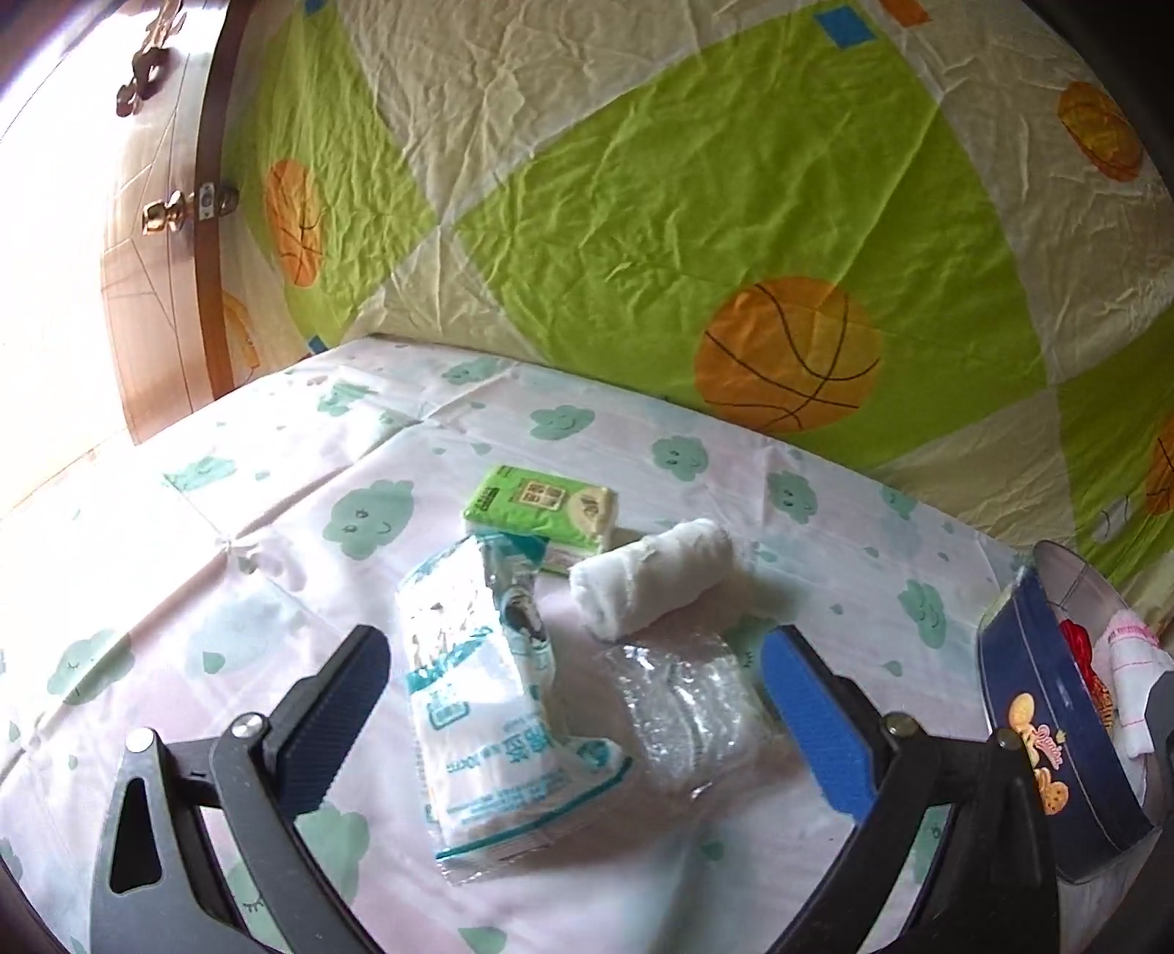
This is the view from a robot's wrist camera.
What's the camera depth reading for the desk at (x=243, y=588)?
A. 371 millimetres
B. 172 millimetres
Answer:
B
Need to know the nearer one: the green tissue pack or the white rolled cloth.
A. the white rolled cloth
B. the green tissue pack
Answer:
A
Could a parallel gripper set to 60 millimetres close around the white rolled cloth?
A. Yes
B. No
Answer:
A
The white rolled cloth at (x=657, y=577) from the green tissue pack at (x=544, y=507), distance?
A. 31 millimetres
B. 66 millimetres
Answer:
B
